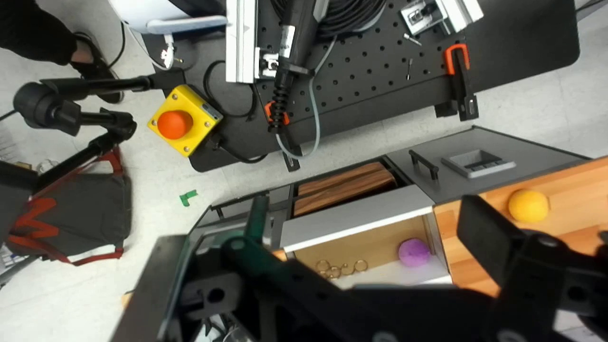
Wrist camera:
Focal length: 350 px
The purple toy at (413, 252) is approximately seventy-five millimetres in width.
Of the purple toy at (413, 252) and the countertop at (576, 185), the more distant from the viewpoint is the purple toy.
The purple toy at (413, 252) and the countertop at (576, 185) sit about three hundred fifty-one millimetres from each other.
